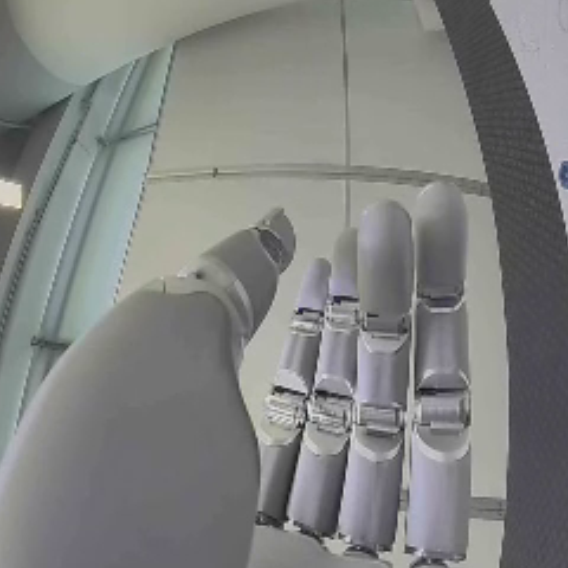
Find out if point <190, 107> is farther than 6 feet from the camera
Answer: no
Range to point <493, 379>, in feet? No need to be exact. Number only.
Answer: 3
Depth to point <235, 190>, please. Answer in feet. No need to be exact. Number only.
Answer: 4
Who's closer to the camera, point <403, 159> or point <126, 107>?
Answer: point <403, 159>
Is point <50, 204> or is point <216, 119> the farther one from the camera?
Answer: point <50, 204>
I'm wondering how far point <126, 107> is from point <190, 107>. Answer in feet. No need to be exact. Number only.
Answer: 3
